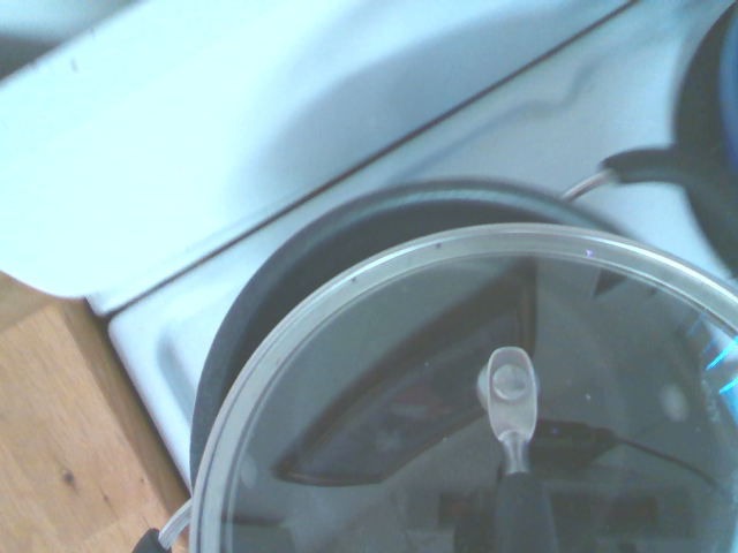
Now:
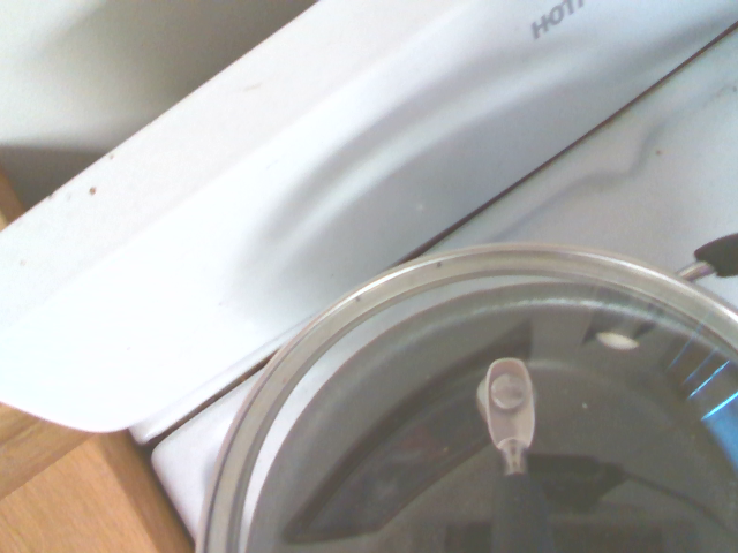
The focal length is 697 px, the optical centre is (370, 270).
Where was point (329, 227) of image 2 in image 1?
[287, 123]
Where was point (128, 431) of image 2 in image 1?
[86, 301]
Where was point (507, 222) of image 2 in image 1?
[450, 140]
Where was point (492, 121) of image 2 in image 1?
[443, 40]
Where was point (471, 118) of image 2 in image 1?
[423, 34]
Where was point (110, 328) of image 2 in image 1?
[80, 194]
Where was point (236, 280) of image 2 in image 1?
[199, 163]
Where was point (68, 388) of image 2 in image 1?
[37, 248]
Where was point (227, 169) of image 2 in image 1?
[199, 54]
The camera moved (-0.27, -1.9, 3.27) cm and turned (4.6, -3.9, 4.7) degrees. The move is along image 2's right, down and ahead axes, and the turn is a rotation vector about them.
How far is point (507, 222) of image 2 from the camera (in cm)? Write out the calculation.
Same point in image 1: (450, 140)
Lens distortion: small
With the camera's turn undone = (450, 140) rotated by (-4.6, 3.9, -4.7) degrees = (489, 188)
Shift in y = 188 - 222 = -34 px
Pixels from centre = 188 - 270 = -82 px
Depth = (focal length * move down - pixels from centre * move ahead) / shift = (697 * (-1.9) - (-82) * 3.27) / (-34) = (-1324.3 - (-268.14)) / (-34) = -1056.16 / (-34) = 31.1 cm
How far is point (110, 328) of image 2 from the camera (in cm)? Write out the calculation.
Same point in image 1: (80, 194)
Lens distortion: small
With the camera's turn undone = (80, 194) rotated by (-4.6, 3.9, -4.7) degrees = (132, 273)
Shift in y = 273 - 328 = -55 px
Pixels from centre = 273 - 270 = 3 px
Depth = (focal length * move down - pixels from centre * move ahead) / shift = (697 * (-1.9) - 3 * 3.27) / (-55) = (-1324.3 - 9.81) / (-55) = -1334.11 / (-55) = 24.3 cm
